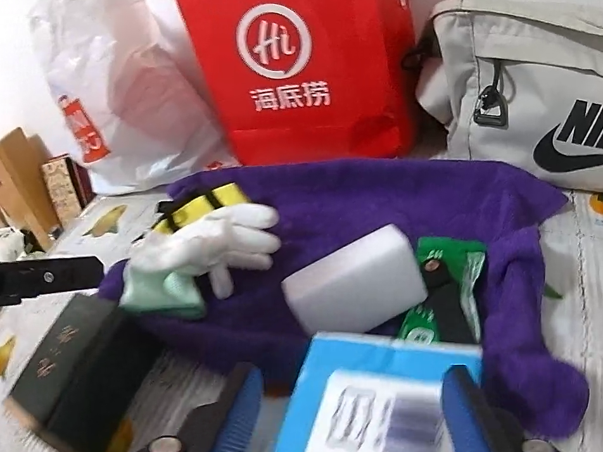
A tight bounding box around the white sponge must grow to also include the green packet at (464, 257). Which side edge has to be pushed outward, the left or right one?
right

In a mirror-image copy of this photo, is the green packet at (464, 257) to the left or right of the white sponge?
left

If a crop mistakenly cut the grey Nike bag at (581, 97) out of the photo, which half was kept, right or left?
left

